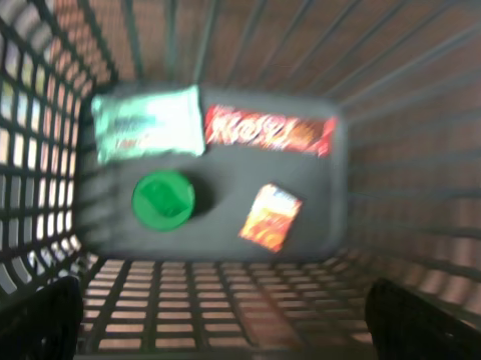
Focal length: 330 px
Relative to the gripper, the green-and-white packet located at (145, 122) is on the left.
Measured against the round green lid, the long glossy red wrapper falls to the right in the image.
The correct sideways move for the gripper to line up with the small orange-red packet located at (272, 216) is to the right.
